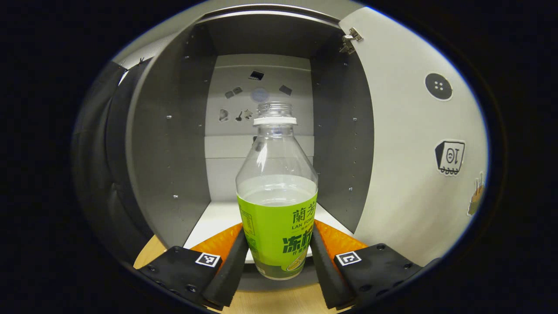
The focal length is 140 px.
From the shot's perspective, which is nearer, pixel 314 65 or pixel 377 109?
pixel 377 109

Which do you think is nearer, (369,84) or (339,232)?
(339,232)

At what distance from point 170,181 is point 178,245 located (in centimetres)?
13.6

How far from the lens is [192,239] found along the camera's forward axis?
0.195 metres

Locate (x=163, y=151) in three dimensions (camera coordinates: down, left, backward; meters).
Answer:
(-0.013, 0.190, -0.171)

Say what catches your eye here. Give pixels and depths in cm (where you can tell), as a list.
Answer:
- cabinet door (409, 152)
- bottle (277, 205): 8.2 cm
- grey cabinet (170, 144): 19.1 cm

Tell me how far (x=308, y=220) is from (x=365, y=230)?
183 millimetres

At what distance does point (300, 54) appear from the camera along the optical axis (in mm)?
390

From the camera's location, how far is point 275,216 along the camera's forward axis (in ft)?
0.268

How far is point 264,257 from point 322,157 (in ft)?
1.125

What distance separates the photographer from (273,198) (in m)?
0.083

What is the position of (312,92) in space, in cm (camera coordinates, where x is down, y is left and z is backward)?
(-27.1, -11.8, -43.5)

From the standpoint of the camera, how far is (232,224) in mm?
283

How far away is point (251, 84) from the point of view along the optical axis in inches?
15.51

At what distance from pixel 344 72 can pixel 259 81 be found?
0.911 feet

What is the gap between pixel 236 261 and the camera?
0.233 feet

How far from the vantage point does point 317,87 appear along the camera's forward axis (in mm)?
393

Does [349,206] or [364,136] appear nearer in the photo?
[364,136]
